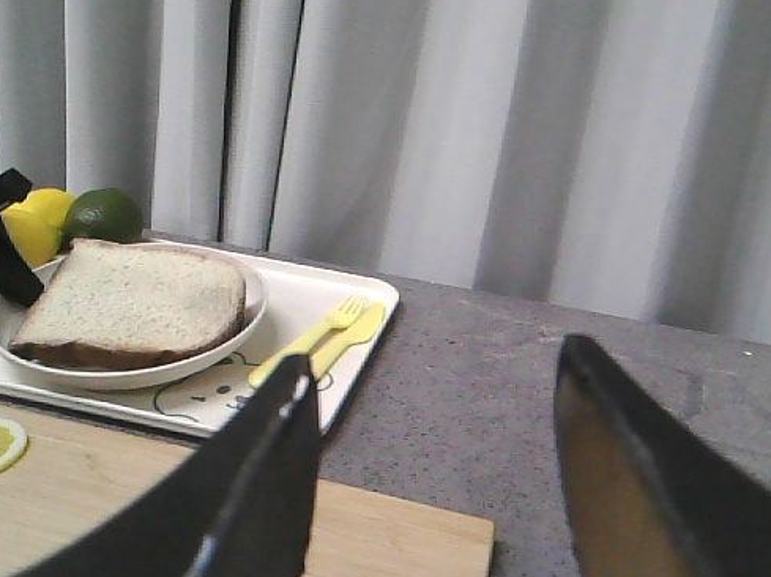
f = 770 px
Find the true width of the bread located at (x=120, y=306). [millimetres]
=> 141 millimetres
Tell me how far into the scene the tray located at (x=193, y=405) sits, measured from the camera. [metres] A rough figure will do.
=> 0.53 metres
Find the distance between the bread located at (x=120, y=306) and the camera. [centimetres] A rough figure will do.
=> 56 centimetres
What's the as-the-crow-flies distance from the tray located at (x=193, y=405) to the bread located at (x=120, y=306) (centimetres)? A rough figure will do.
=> 9 centimetres
